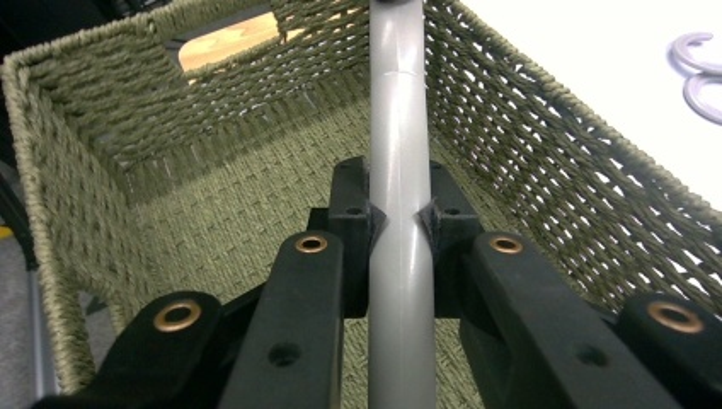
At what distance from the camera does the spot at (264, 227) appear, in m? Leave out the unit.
0.282
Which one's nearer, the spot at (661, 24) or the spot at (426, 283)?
spot at (426, 283)
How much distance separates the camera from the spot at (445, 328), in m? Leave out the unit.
0.243
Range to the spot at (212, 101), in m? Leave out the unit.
0.303
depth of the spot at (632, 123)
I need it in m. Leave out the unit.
0.326
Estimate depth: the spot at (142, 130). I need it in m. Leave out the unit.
0.289
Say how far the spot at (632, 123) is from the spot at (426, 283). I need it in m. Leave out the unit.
0.341
